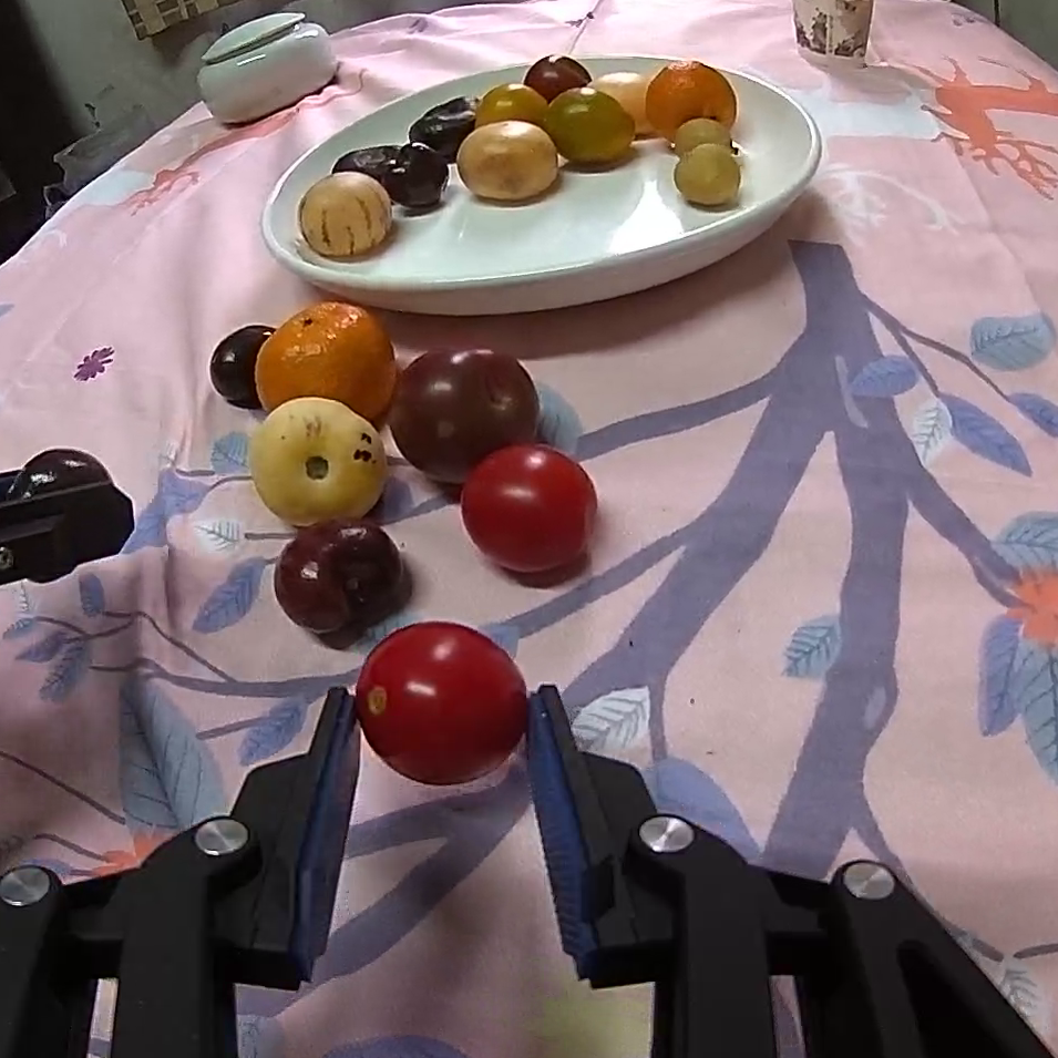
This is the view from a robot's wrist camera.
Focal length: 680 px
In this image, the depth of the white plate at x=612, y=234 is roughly 251mm.
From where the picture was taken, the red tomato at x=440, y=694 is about 112mm away.
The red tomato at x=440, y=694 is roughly 30mm across.
